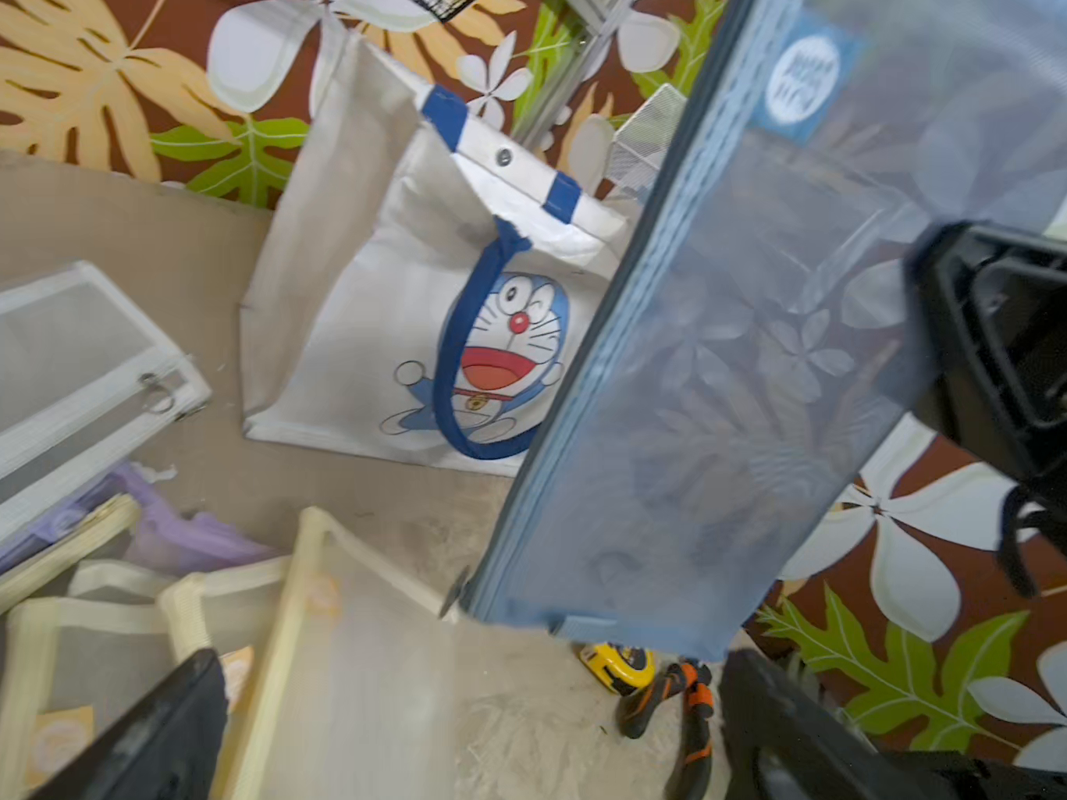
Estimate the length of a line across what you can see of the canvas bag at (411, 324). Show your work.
Actual size ≈ 27.7 cm
Edge pixels: (360, 455), (490, 128)
Size in pixels = √((490 − 360)² + (455 − 128)²) = 352 px
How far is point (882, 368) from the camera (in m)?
0.156
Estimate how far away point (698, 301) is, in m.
0.129
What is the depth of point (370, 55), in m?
0.347
